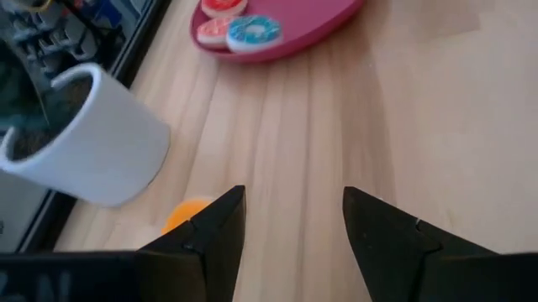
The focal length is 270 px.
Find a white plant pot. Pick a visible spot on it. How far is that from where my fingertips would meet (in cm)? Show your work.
Where the fingertips would meet: pixel (296, 201), depth ≈ 11.0 cm
White plant pot: pixel (92, 139), depth ≈ 18.3 cm
Forward = object depth − fingertip depth = 18.3 − 11.0 = 7.3 cm
Right of the fingertips ≈ -13.1 cm
Down from the fingertips ≈ -2.9 cm
Straight-line distance = √(forward² + right² + down²) = √(7.3² + (-13.1)² + (-2.9)²) = 15.3 cm
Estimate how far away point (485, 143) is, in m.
0.14
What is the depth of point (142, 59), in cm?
34.3
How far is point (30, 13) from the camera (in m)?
1.99
